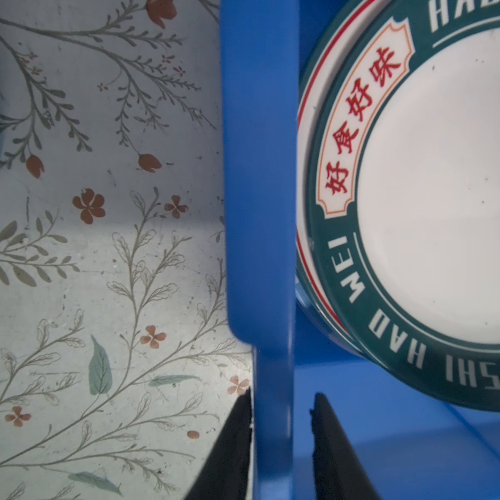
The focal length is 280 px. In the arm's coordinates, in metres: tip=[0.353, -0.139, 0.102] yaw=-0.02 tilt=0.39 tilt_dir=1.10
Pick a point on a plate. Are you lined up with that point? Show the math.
Plate: pixel (488, 144)
Spot straight below the gripper: (277, 412)
Offset right in the image ≈ 0.107 m
Offset up in the image ≈ 0.092 m
Image right, in the arm's axes = (cos(yaw), sin(yaw)) = (cos(-0.02), sin(-0.02)) = (1.000, -0.020)
Image up, in the arm's axes = (-sin(yaw), cos(yaw)) = (0.020, 1.000)
Move = offset right * image right + offset up * image up = 0.107 * (1.000, -0.020) + 0.092 * (0.020, 1.000) = (0.109, 0.090) m
Target = tip + move = (0.353, -0.139) + (0.109, 0.090) = (0.462, -0.049) m
Length of the move = sqrt(0.109^2 + 0.090^2) = 0.141 m
Lined up (within 0.02 m)? 0.141 >= 0.02, so no
